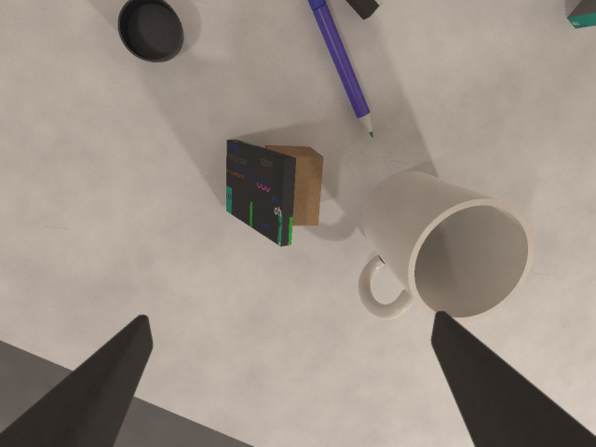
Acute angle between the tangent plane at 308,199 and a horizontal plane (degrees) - 0°
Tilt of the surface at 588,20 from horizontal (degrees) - 90°
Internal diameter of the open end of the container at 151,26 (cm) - 3 centimeters
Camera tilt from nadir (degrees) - 21°
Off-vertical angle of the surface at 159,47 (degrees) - 90°
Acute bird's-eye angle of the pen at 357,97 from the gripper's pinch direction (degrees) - 64°
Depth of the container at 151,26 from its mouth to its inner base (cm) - 2 centimeters
